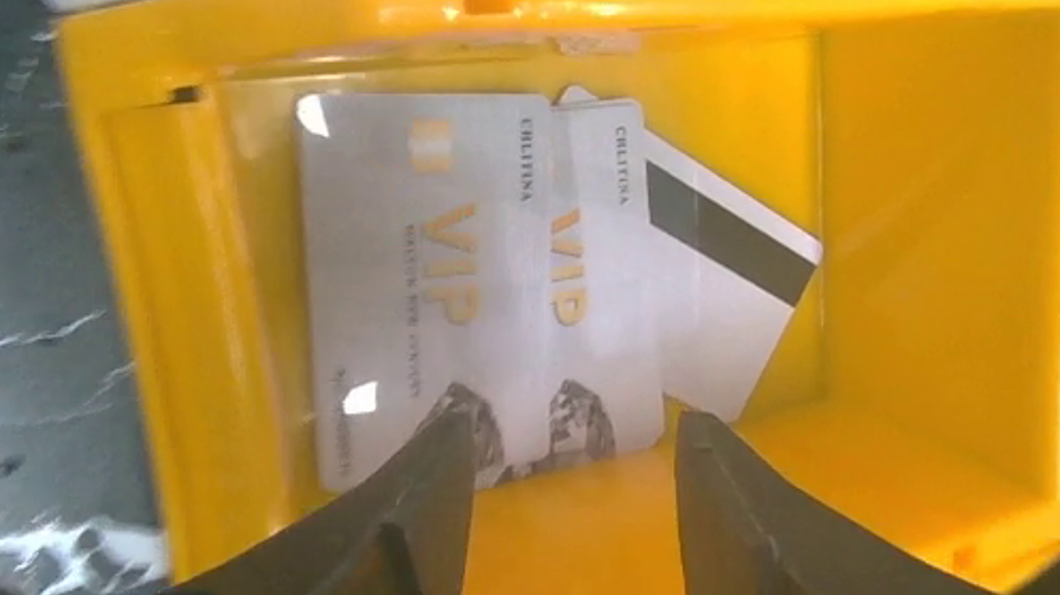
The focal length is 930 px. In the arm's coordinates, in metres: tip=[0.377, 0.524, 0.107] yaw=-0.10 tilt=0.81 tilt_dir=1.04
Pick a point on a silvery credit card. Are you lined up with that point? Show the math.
Silvery credit card: at (423, 163)
Going straight down, the gripper lands at: (455, 353)
Gap right in the image: about -0.007 m
Gap up in the image: about 0.042 m
Image right, in the arm's axes = (cos(yaw), sin(yaw)) = (cos(-0.10), sin(-0.10)) = (0.995, -0.100)
Image up, in the arm's axes = (-sin(yaw), cos(yaw)) = (0.100, 0.995)
Move = gap right * image right + gap up * image up = -0.007 * (0.995, -0.100) + 0.042 * (0.100, 0.995) = (-0.003, 0.042) m
Goal = tip + move = (0.377, 0.524) + (-0.003, 0.042) = (0.374, 0.566) m
Length of the move = sqrt((-0.003)^2 + 0.042^2) = 0.042 m
Lined up (within 0.02 m)? 0.042 >= 0.02, so no
